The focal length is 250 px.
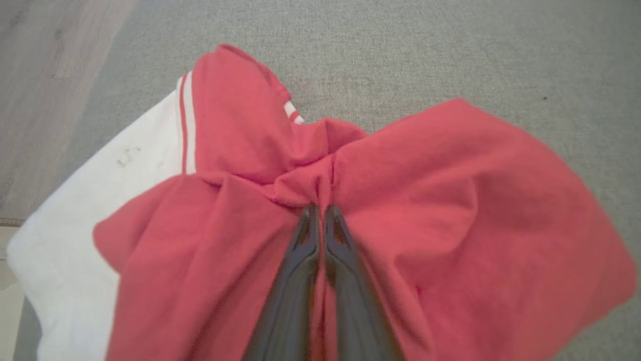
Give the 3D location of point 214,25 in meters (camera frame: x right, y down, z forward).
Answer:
(-0.078, -0.110, 0.180)

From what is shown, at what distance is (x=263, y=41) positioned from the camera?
0.168m

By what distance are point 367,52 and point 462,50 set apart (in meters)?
0.060

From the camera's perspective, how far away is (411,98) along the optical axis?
142mm

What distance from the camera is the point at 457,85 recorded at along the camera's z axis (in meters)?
0.143

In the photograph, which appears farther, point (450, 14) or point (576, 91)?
point (450, 14)

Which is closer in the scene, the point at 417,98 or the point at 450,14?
the point at 417,98

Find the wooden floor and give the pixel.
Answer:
(40, 75)

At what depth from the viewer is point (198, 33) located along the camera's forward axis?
0.179m

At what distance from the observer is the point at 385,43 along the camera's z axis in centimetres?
16.0

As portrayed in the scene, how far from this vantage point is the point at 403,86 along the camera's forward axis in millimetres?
146

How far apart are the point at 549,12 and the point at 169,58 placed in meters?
0.277

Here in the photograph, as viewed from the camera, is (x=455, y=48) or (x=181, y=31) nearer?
(x=455, y=48)

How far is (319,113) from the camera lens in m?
0.141

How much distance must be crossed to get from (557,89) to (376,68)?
108 millimetres

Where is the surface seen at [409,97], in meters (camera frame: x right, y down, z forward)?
(0.052, -0.044, 0.143)

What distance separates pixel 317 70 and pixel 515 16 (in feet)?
0.484

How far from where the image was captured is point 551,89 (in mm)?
139
